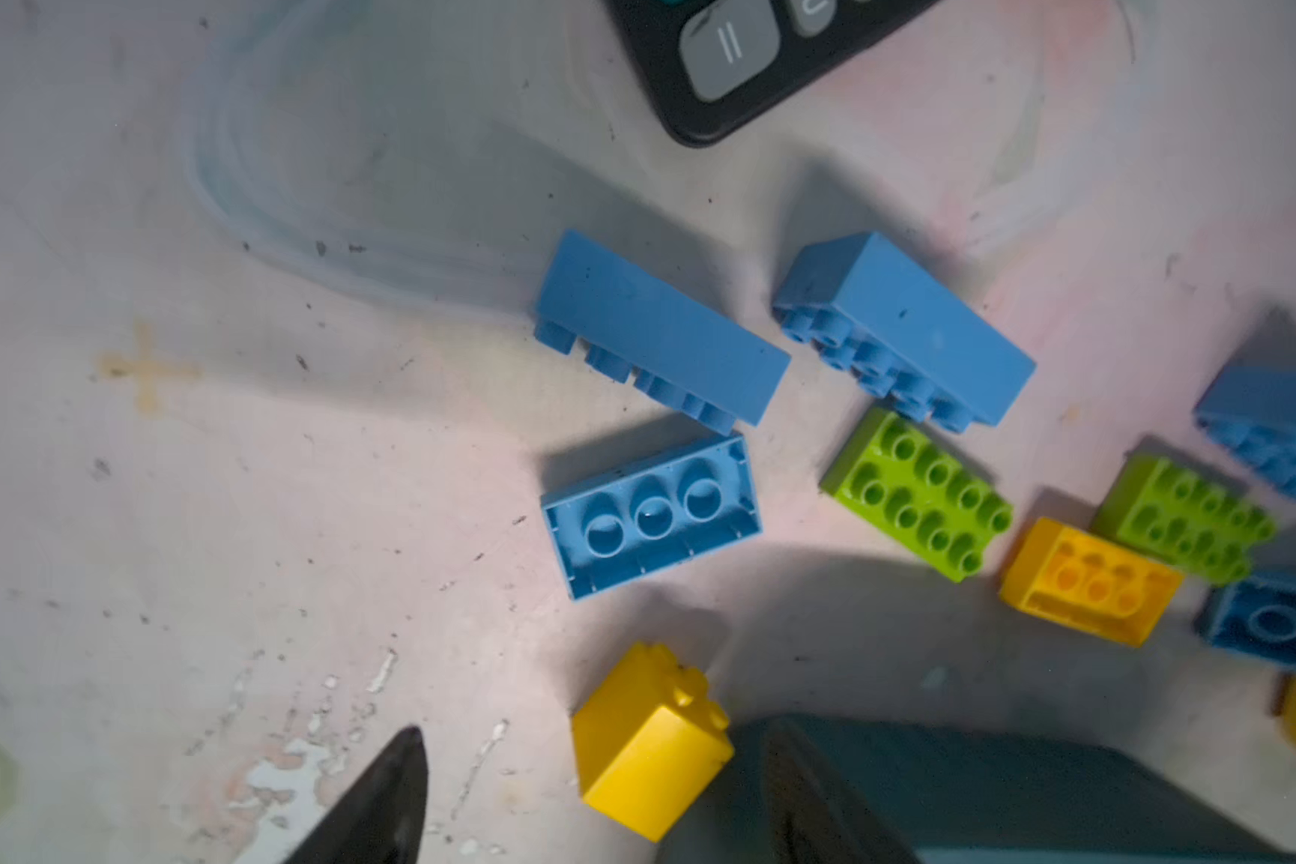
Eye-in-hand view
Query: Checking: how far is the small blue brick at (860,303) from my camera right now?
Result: Approximately 12.9 centimeters.
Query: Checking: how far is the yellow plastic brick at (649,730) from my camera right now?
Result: Approximately 15.1 centimeters.
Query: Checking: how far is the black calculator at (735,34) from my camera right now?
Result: Approximately 11.7 centimeters.
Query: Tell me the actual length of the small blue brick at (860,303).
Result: Around 7.1 centimeters long.
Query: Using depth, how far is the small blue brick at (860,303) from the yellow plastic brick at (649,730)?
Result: Somewhere around 12.6 centimeters.
